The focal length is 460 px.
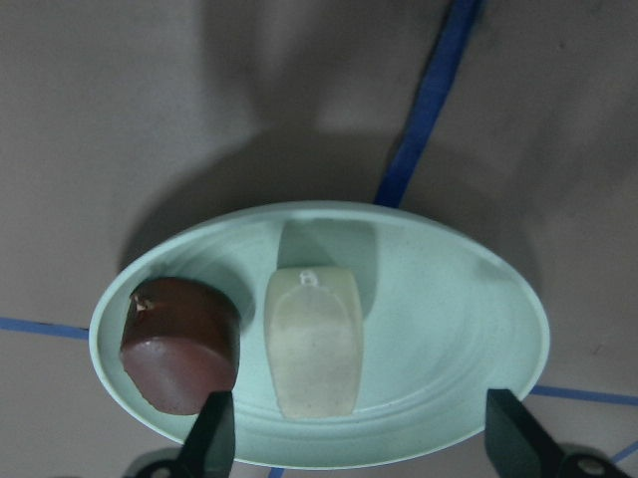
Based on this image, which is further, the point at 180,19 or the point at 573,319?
the point at 573,319

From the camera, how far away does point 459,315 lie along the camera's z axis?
8.33 inches

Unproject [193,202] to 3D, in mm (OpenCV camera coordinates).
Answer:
(-49, -13, 173)

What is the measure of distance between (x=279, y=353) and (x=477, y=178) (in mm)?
95

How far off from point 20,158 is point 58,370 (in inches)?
5.59

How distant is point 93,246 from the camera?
0.618 ft

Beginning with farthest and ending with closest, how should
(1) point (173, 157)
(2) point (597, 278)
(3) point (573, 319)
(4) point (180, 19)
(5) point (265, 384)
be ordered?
(5) point (265, 384) → (3) point (573, 319) → (2) point (597, 278) → (1) point (173, 157) → (4) point (180, 19)

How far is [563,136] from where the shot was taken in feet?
0.508

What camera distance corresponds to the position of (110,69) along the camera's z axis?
139mm

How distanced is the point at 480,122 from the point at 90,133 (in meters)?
0.129

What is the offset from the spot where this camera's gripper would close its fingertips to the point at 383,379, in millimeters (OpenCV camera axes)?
(21, 18, 89)

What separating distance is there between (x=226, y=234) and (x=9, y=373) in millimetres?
179

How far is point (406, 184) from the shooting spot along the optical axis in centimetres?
16.8

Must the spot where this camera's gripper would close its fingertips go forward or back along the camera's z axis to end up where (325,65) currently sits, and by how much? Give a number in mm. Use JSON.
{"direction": "back", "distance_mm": 22}

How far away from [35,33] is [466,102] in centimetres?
13.0

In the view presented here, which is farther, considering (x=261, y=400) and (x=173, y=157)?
(x=261, y=400)

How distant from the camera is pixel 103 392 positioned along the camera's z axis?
26.8 cm

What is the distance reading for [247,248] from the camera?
0.181 metres

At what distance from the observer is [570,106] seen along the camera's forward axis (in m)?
0.147

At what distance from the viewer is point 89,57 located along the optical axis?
13.6 cm

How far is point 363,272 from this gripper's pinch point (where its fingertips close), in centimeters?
5.5

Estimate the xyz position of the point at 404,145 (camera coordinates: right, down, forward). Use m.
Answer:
(0.028, -0.031, 0.157)

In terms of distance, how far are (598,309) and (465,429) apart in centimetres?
9.3

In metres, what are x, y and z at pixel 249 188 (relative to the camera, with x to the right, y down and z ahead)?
(-0.027, -0.018, 0.169)

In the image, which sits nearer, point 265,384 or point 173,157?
point 173,157

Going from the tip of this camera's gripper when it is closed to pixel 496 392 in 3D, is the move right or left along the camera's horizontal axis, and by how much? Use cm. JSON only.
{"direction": "right", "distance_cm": 4.2}

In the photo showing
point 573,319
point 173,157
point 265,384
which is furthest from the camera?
point 265,384
